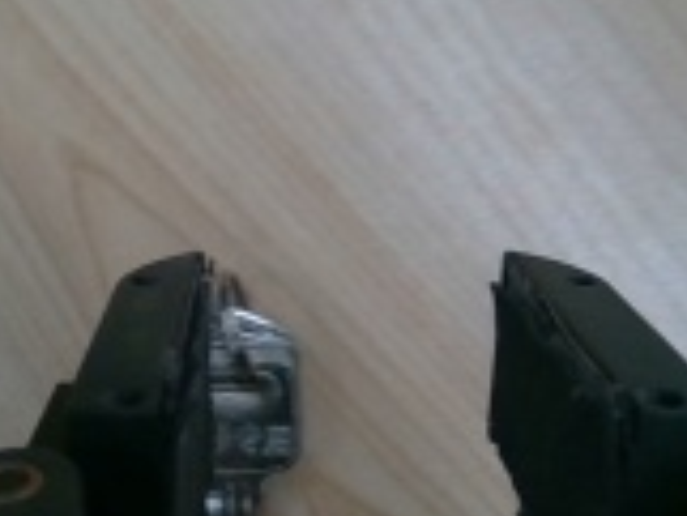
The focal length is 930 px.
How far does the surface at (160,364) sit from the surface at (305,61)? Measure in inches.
4.0 inches

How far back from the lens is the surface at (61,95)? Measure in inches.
6.7 inches

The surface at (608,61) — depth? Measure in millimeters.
172 millimeters

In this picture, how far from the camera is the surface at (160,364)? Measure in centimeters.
8.0 centimeters

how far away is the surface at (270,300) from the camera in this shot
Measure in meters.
0.168 meters

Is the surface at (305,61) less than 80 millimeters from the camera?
nope

